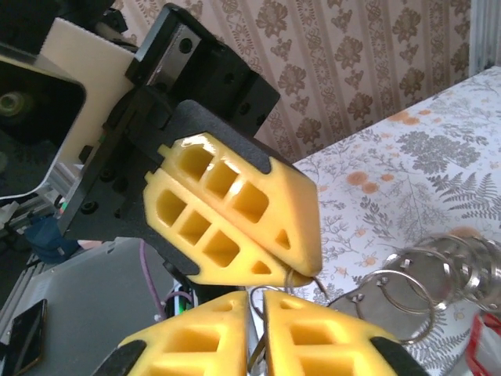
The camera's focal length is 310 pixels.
With respect to the fingers, the red tag @ (484, 342) is located on the right.
Along where the gripper points, the separation between its tips and the red tag @ (484, 342) is 15.3 cm.
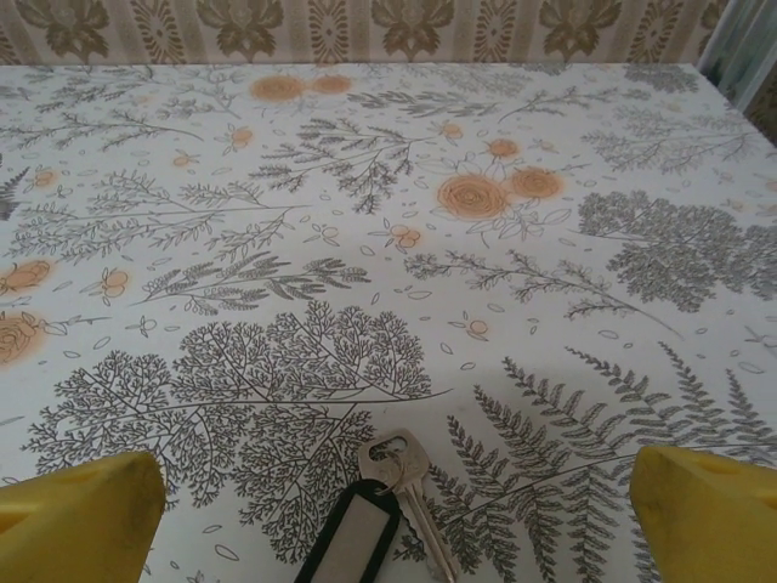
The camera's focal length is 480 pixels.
Along where the gripper points, the separation between its tips and the small silver key @ (407, 467) is 6.0 cm.
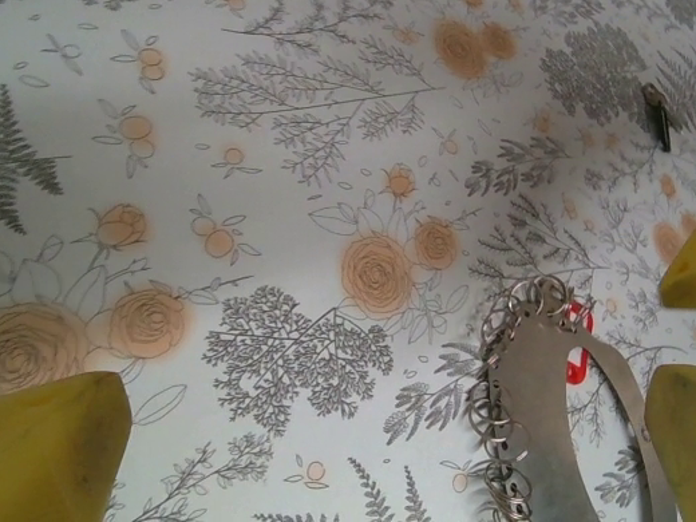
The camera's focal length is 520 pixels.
Along where the gripper points, the separation between its tips and the dark key @ (660, 118) is 36.3 cm.
